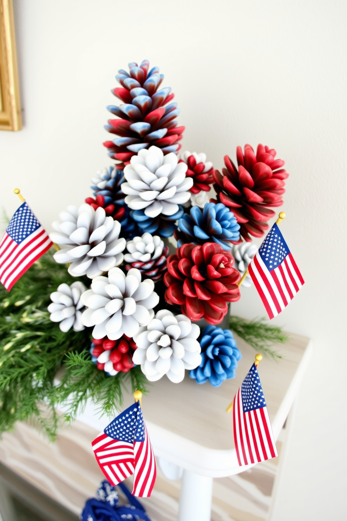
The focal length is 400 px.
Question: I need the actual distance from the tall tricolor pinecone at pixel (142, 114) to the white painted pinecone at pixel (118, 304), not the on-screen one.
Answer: 7 inches

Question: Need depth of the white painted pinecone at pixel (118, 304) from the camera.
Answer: 12 inches

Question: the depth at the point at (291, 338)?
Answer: 19 inches

